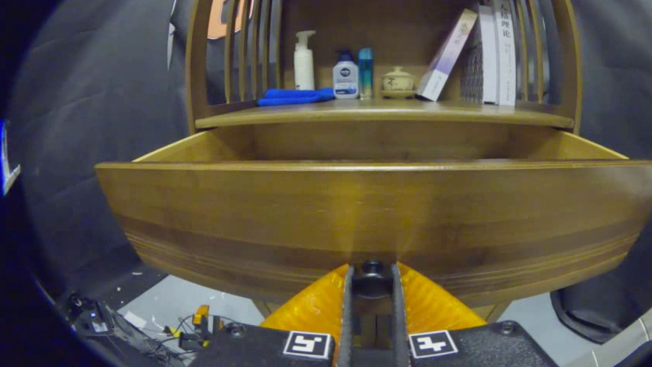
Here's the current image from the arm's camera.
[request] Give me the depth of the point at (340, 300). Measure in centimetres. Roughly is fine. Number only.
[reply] 11
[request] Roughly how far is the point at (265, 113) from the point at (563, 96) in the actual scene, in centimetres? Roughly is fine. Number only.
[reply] 42
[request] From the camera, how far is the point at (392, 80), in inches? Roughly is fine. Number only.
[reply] 19
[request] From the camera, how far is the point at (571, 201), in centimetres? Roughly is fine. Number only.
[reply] 11
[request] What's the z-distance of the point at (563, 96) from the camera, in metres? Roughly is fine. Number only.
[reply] 0.20
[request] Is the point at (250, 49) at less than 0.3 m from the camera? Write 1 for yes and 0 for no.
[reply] 0
